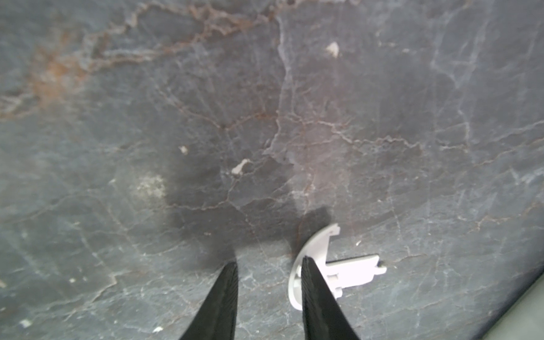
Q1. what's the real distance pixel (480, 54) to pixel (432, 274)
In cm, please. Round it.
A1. 12

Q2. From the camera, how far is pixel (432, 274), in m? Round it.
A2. 0.13

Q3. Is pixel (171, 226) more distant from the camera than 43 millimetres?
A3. yes

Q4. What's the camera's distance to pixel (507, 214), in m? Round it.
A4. 0.12

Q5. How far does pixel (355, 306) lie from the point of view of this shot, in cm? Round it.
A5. 13

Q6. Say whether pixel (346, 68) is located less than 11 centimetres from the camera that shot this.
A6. yes

